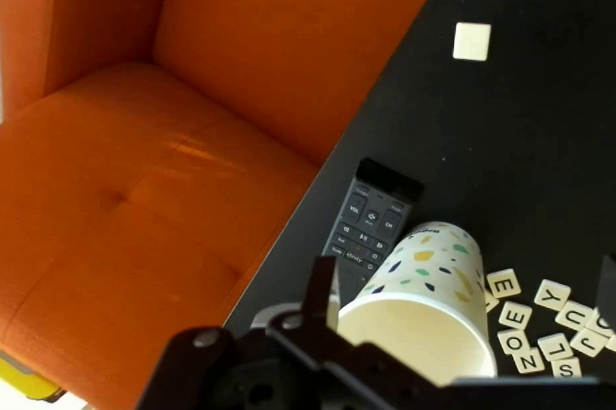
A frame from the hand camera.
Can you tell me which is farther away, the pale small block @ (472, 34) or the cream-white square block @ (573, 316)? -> the cream-white square block
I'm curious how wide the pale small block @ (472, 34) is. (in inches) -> approximately 0.8 inches
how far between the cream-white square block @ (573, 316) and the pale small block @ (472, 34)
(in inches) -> approximately 7.8 inches
